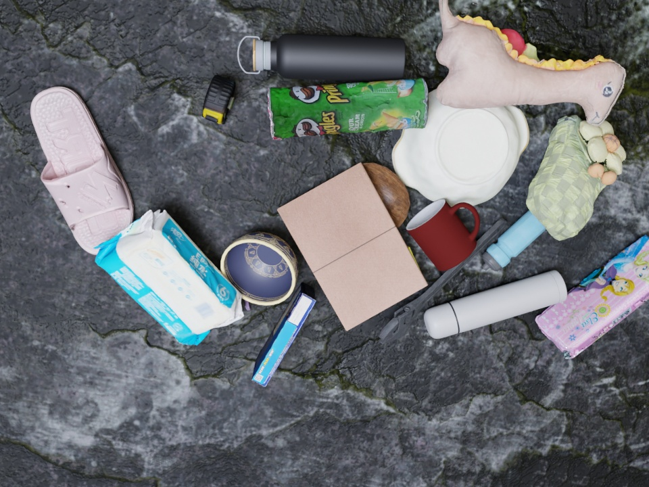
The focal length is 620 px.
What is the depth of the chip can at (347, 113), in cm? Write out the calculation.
Edge pixels: (268, 113), (427, 103)
True size across the view ≈ 22.5 cm
Size in the image = √((427 - 268)² + (113 - 103)²) = 159 px
Depth = focal length × true size / size in the image = 620 × 22.5 / 159 = 87.7 cm
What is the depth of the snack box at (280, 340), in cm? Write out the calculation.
Edge pixels: (312, 287), (255, 382)
True size across the view ≈ 16.6 cm
Size in the image = √((312 - 255)² + (382 - 287)²) = 111 px
Depth = focal length × true size / size in the image = 620 × 16.6 / 111 = 92.7 cm
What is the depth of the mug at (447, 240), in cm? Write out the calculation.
Edge pixels: (423, 251), (475, 209)
True size across the view ≈ 10.1 cm
Size in the image = √((475 - 423)² + (251 - 209)²) = 67 px
Depth = focal length × true size / size in the image = 620 × 10.1 / 67 = 93.5 cm
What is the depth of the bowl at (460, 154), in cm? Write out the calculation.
Edge pixels: (504, 106), (453, 205)
True size across the view ≈ 16.6 cm
Size in the image = √((504 - 453)² + (205 - 106)²) = 111 px
Depth = focal length × true size / size in the image = 620 × 16.6 / 111 = 92.7 cm
